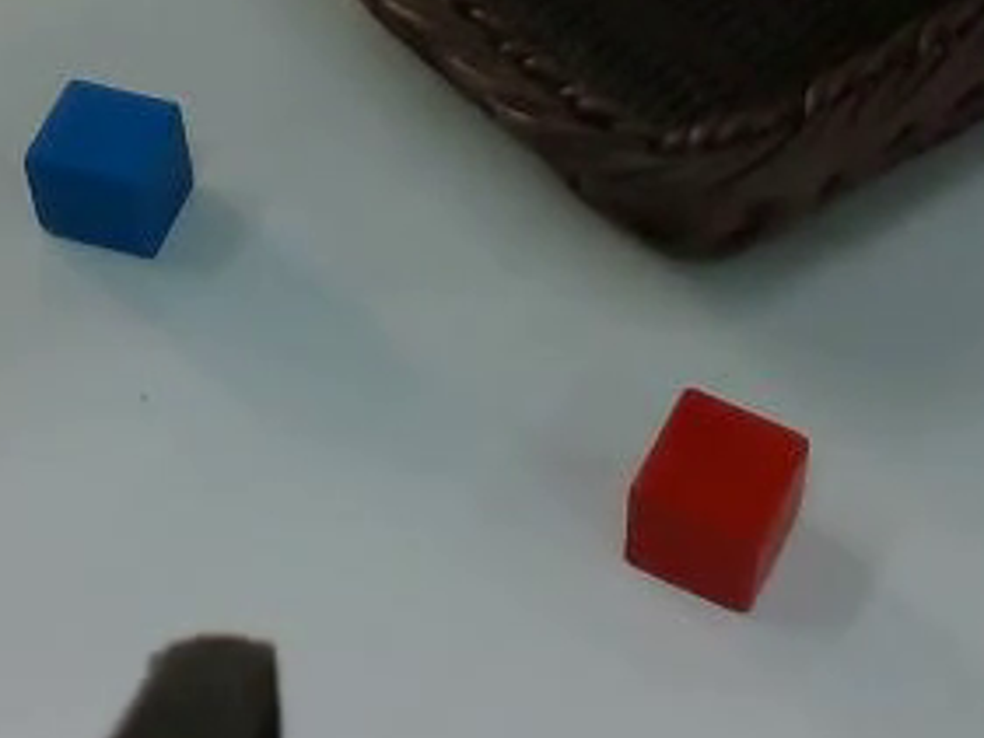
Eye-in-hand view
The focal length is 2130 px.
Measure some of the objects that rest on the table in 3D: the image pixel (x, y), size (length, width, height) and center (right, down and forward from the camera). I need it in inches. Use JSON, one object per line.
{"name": "red cube", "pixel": [716, 498], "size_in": [1.2, 1.2, 1.2], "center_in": [1.8, 1.2, 17.7]}

